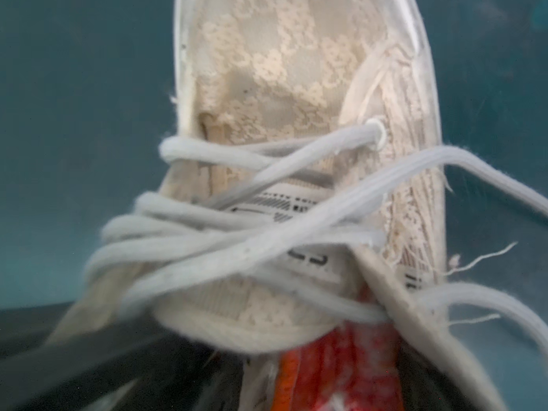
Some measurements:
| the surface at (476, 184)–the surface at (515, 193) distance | 1.7 cm |
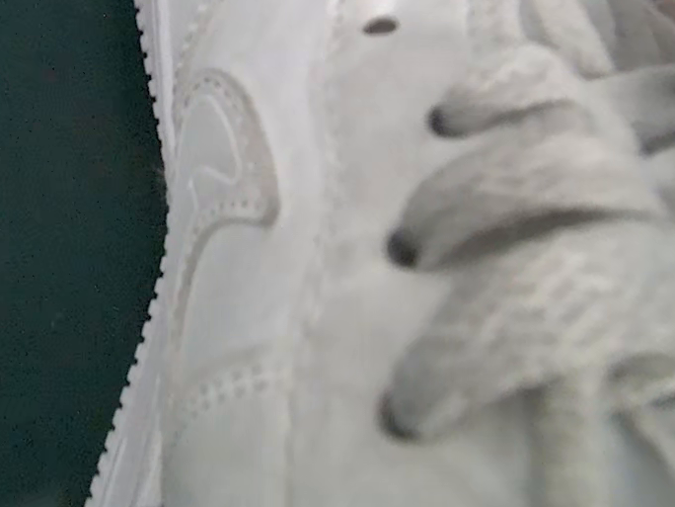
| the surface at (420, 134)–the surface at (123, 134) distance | 10.1 cm |
